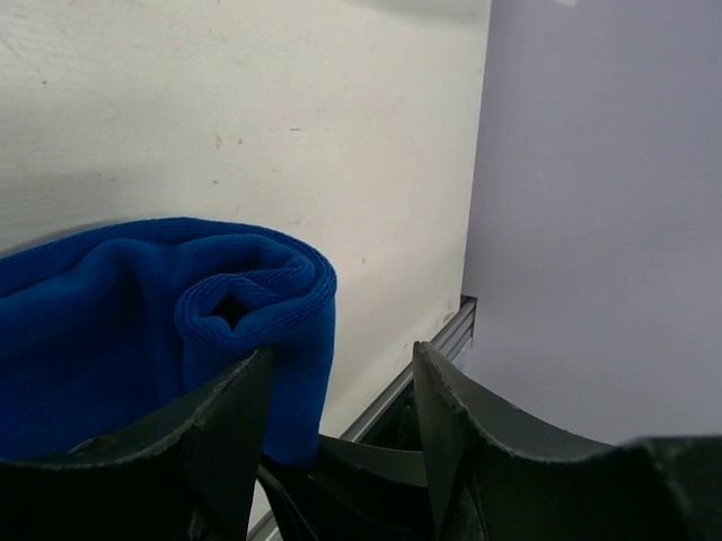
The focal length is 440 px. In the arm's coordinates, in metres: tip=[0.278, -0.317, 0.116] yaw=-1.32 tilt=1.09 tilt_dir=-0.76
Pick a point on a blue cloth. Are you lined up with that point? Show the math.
Blue cloth: at (124, 316)
Going straight down, the gripper lands at: (312, 336)
Error right in the image ≈ -0.022 m
Error up in the image ≈ -0.002 m
Image right, in the arm's axes = (cos(yaw), sin(yaw)) = (cos(-1.32), sin(-1.32)) = (0.248, -0.969)
Image up, in the arm's axes = (-sin(yaw), cos(yaw)) = (0.969, 0.248)
Move = error right · image right + error up · image up = -0.022 · (0.248, -0.969) + (-0.002) · (0.969, 0.248) = (-0.007, 0.021) m
New position = tip + move = (0.278, -0.317) + (-0.007, 0.021) = (0.271, -0.296) m
Length of the move = √((-0.007)² + 0.021²) = 0.022 m
Lined up (within 0.02 m)? 0.022 ≥ 0.02, so no
